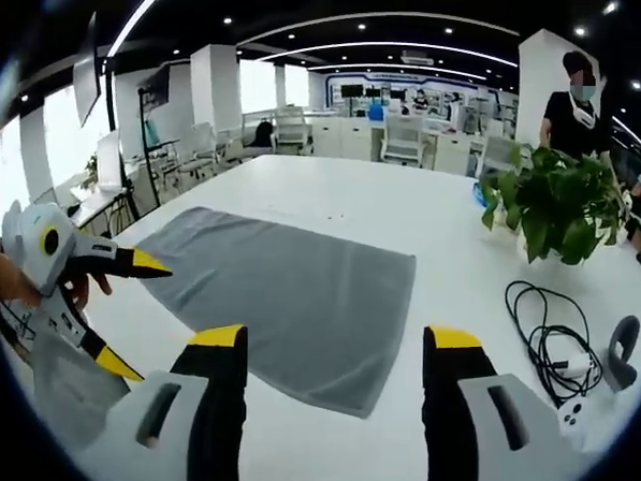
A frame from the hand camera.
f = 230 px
[INFO] front-most of point (376, 345), point (165, 208): point (376, 345)
[INFO] point (334, 228) depth estimate: 572 mm
[INFO] point (457, 222)-point (441, 299) closer to camera: point (441, 299)
[INFO] point (319, 72) minus point (308, 151) depth: 2732 mm
